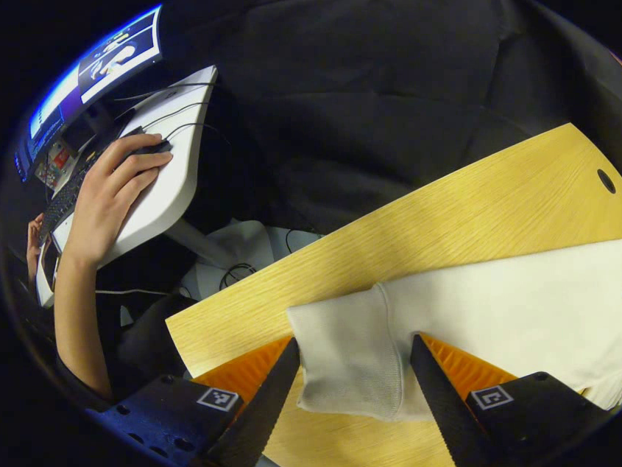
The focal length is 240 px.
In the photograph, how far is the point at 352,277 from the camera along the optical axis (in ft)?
0.50

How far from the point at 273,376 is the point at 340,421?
8.1cm

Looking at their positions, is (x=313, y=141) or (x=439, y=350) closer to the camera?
(x=439, y=350)

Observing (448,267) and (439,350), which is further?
(448,267)

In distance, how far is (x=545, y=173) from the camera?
0.522 ft

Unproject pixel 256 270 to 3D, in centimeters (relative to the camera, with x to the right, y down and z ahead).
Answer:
(-23.4, 17.3, 96.6)

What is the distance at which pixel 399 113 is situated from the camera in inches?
20.88

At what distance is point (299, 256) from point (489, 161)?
0.21 metres

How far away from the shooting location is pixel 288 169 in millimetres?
798

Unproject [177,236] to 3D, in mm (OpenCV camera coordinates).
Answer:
(-404, 3, 627)

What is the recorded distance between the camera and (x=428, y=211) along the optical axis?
0.16m

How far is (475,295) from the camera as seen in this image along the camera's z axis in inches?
5.06

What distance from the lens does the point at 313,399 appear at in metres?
0.12

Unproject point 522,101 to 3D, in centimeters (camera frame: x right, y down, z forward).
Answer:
(50.9, -41.6, 32.4)

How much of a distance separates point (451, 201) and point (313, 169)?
0.67 meters

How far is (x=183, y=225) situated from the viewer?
63.3 centimetres

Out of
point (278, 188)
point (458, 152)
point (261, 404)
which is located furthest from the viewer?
point (278, 188)

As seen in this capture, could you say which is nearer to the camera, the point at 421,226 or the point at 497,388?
the point at 497,388

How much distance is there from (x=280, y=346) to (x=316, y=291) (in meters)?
0.05

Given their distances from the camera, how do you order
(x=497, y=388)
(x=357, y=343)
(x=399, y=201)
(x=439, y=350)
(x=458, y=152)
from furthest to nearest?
(x=458, y=152)
(x=399, y=201)
(x=357, y=343)
(x=439, y=350)
(x=497, y=388)

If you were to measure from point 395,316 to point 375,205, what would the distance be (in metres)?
0.80

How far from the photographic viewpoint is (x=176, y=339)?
0.502 ft

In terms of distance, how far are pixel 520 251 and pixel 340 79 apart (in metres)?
0.58
